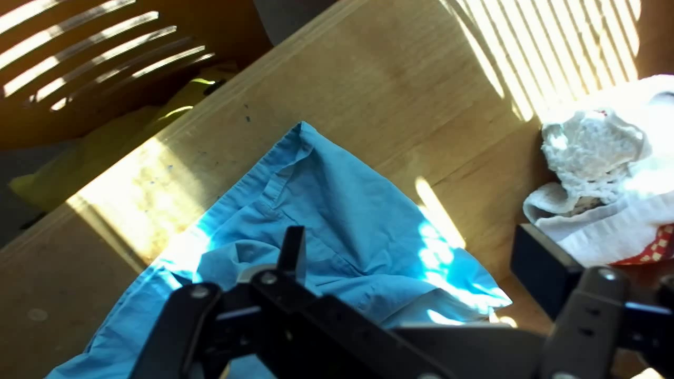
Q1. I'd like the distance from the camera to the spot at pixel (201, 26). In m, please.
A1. 0.468m

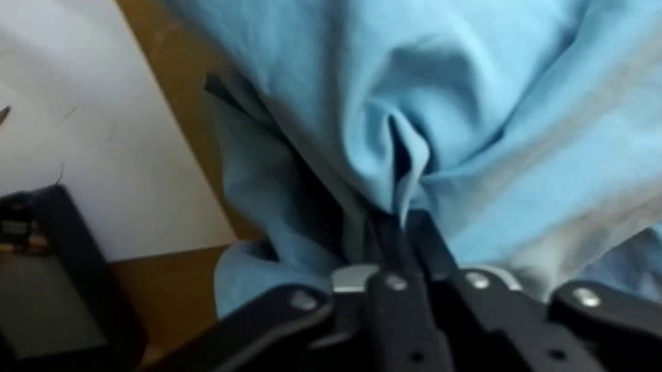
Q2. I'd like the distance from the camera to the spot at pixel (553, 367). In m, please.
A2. 0.098m

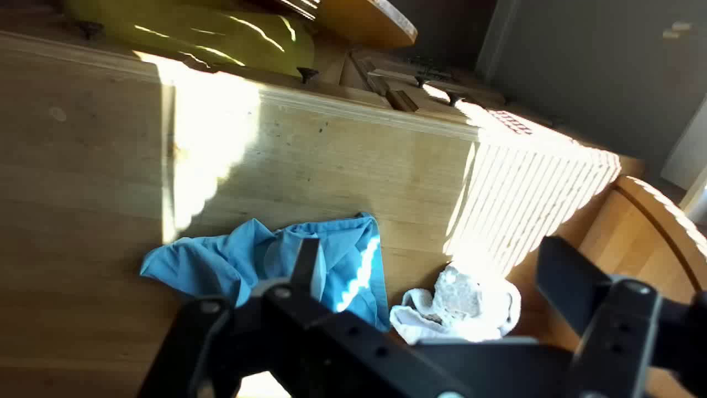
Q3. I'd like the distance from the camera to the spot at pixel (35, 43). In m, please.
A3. 0.426m

